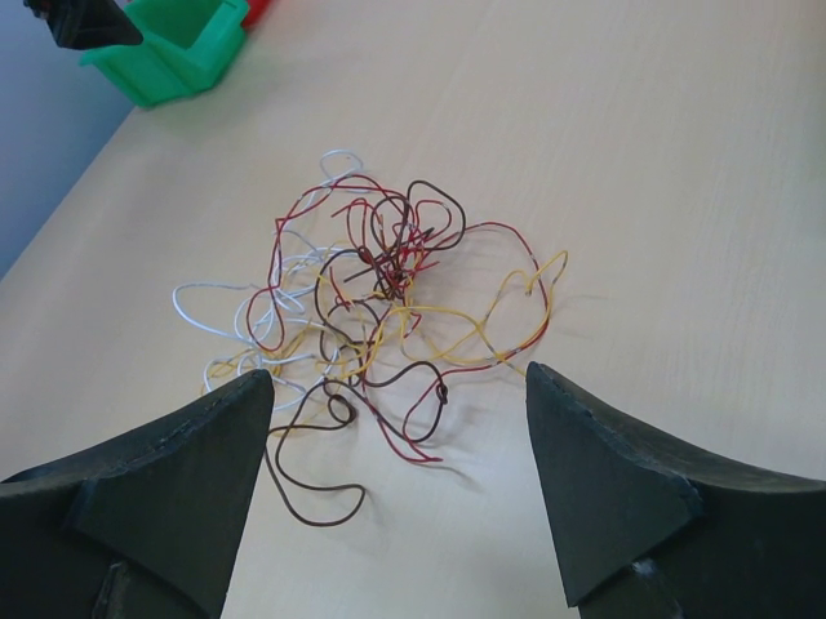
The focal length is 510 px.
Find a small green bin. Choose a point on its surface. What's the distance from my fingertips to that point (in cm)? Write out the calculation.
Where the fingertips would meet: at (397, 379), depth ≈ 14.9 cm
Small green bin: at (196, 61), depth ≈ 57.3 cm
Forward = object depth − fingertip depth = 57.3 − 14.9 = 42.4 cm
Right of the fingertips ≈ -24.3 cm
Down from the fingertips ≈ -30.6 cm
Total distance = √(forward² + right² + down²) = √(42.4² + (-24.3)² + (-30.6)²) = 57.7 cm
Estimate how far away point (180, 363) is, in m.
0.382
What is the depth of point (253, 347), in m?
0.357
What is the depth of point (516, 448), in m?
0.245
